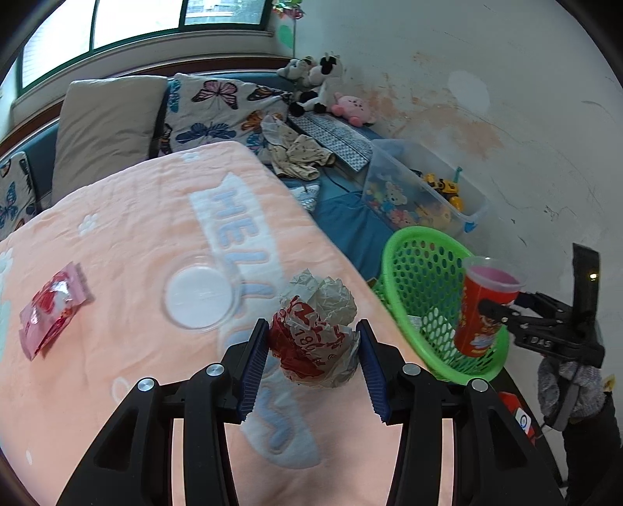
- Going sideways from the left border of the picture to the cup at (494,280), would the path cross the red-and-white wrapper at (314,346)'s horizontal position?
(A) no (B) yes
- B
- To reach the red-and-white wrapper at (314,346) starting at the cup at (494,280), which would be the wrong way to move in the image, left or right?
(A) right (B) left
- A
